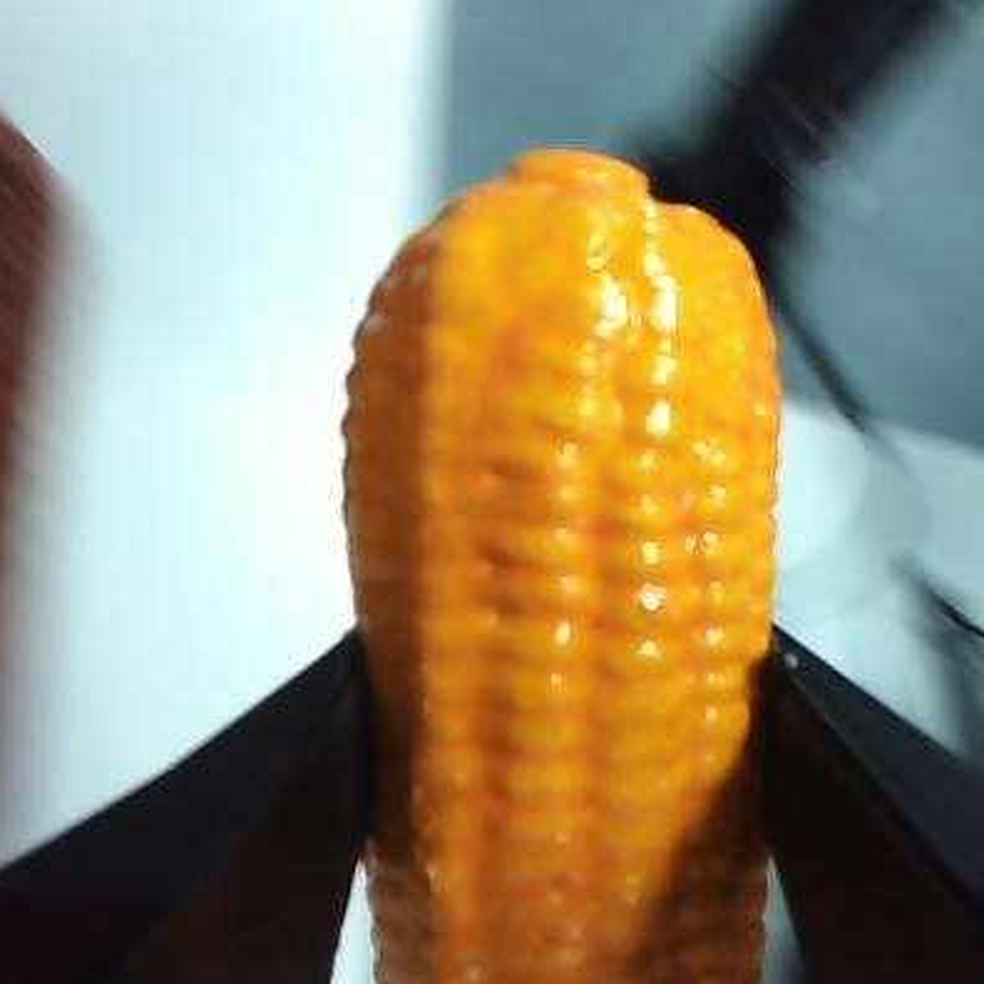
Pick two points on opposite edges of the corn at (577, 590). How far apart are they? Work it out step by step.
Real size ≈ 4.3 cm
Edge pixels: (354, 590), (774, 590)
Size in pixels = 774 - 354 = 420 px
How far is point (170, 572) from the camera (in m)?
0.406
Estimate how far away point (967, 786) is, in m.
0.092
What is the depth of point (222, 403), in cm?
44.8
